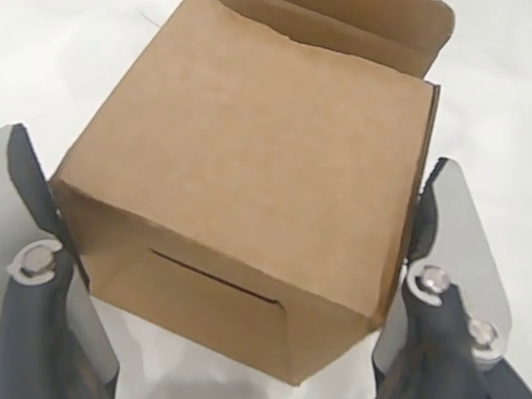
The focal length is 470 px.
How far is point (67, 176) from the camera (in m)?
0.099
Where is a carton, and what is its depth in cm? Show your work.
Pixel: (252, 151)
Edge pixels: (119, 84), (410, 213)
Apparent span = sqrt((410 - 119)^2 + (213 - 84)^2) = 318 px
Real span ≈ 7.7 cm
Distance from the camera = focal length * real span / apparent span = 470 * 7.7 / 318 = 11.4 cm
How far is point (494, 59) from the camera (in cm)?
28.1
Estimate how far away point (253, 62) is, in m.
0.125
